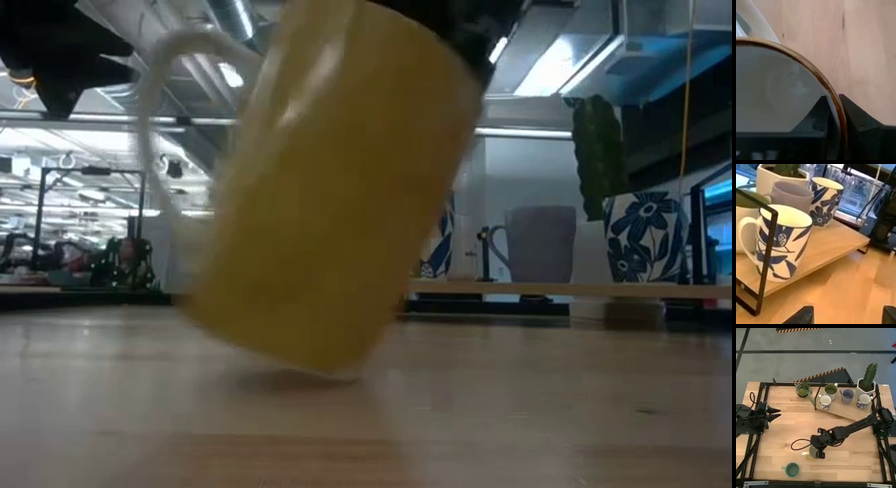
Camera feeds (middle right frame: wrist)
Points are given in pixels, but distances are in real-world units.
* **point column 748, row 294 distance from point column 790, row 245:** 5 inches
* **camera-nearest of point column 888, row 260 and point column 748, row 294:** point column 748, row 294
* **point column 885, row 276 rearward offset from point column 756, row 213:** 8 inches
